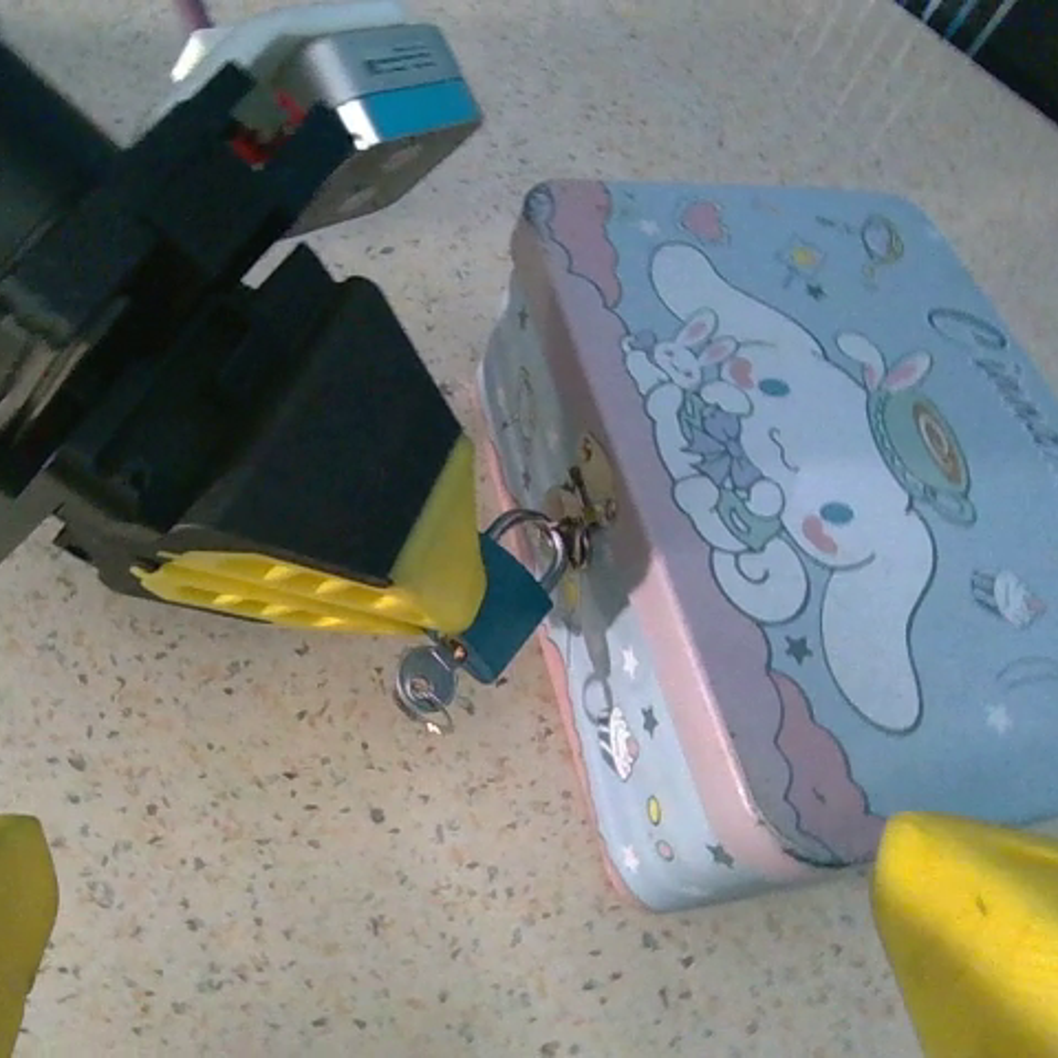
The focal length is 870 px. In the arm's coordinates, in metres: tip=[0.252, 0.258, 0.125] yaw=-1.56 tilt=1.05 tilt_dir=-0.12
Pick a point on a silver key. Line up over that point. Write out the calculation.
Silver key: pixel (430, 684)
Where the gripper would land: (349, 979)
Offset right in the picture ≈ 0.009 m
Offset up in the picture ≈ 0.050 m
Picture right, in the arm's axes = (cos(yaw), sin(yaw)) = (cos(-1.56), sin(-1.56)) = (0.011, -1.000)
Picture up, in the arm's axes = (-sin(yaw), cos(yaw)) = (1.000, 0.011)
Move = offset right × picture right + offset up × picture up = 0.009 × (0.011, -1.000) + 0.050 × (1.000, 0.011) = (0.050, -0.008) m
New position = tip + move = (0.252, 0.258) + (0.050, -0.008) = (0.302, 0.250) m
Distance to move = √(0.050² + (-0.008)²) = 0.051 m
Lined up before moving (within 0.02 m)? 0.051 ≥ 0.02, so no
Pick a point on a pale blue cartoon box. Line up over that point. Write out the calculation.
Pale blue cartoon box: pixel (818, 508)
Where the gripper would land: (349, 979)
Offset right in the picture ≈ 0.087 m
Offset up in the picture ≈ 0.083 m
Picture right, in the arm's axes = (cos(yaw), sin(yaw)) = (cos(-1.56), sin(-1.56)) = (0.011, -1.000)
Picture up, in the arm's axes = (-sin(yaw), cos(yaw)) = (1.000, 0.011)
Move = offset right × picture right + offset up × picture up = 0.087 × (0.011, -1.000) + 0.083 × (1.000, 0.011) = (0.084, -0.086) m
New position = tip + move = (0.252, 0.258) + (0.084, -0.086) = (0.336, 0.172) m
Distance to move = √(0.084² + (-0.086)²) = 0.120 m
Lined up before moving (within 0.02 m)? 0.120 ≥ 0.02, so no
